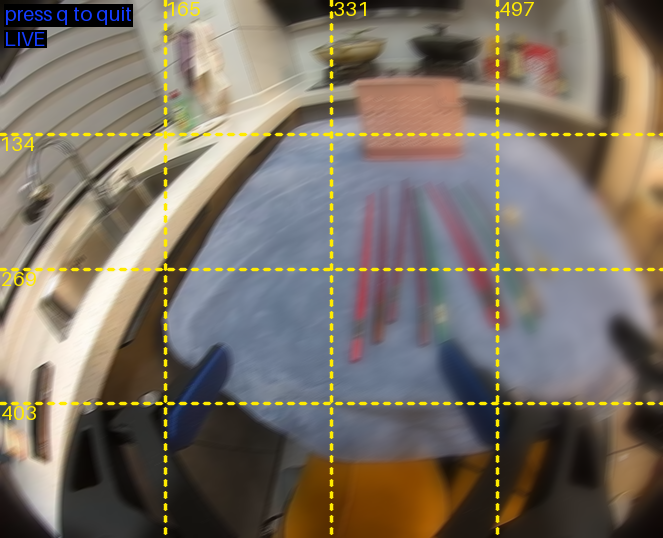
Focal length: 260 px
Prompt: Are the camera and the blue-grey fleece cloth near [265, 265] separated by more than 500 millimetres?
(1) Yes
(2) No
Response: 2

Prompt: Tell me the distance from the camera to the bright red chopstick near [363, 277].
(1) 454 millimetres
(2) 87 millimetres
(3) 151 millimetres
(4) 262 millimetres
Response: 4

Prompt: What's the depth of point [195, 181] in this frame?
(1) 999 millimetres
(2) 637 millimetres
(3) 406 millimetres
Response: 3

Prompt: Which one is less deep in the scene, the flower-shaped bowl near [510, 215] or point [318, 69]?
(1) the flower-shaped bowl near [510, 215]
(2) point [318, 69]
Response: 1

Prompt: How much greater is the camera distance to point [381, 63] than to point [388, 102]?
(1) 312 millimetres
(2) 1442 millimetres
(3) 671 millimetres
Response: 3

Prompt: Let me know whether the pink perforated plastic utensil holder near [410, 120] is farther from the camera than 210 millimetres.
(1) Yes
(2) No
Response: 1

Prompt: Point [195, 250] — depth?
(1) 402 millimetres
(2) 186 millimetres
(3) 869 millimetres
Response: 1

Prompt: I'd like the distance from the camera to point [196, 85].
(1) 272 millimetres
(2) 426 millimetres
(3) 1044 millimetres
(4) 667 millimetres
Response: 4

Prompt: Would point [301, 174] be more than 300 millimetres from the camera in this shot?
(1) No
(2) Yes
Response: 2

